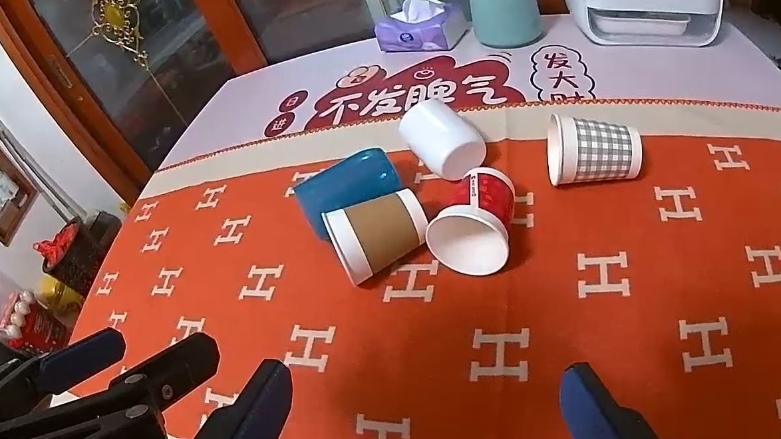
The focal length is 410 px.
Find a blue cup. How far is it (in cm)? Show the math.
Position in the image: (361, 177)
Edge pixels: (306, 216), (394, 167)
Apparent size = √((394 - 306)² + (216 - 167)²) = 101 px
Actual size ≈ 10.3 cm
Depth = focal length · actual size / apparent size = 410 · 10.3 / 101 = 41.8 cm
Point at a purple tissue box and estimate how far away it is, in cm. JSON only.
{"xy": [439, 33], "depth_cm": 61.1}
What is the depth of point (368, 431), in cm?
31.1
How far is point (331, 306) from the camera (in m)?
0.389
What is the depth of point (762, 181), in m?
0.338
